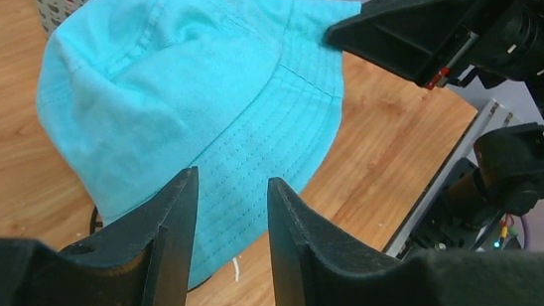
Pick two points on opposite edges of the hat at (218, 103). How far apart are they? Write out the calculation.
True span ≈ 16.4 cm
Edges: (84, 5), (314, 173)
Span in pixels = √((314 - 84)² + (173 - 5)²) = 285 px
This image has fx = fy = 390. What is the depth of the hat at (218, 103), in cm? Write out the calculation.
Depth = focal length · true span / span in pixels = 390 · 16.4 / 285 = 22.4 cm
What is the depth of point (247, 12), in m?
0.237
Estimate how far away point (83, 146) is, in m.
0.214
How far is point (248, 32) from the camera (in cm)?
23.3
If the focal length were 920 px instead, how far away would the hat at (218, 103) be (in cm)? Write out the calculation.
Depth = focal length · true span / span in pixels = 920 · 16.4 / 285 = 52.9 cm
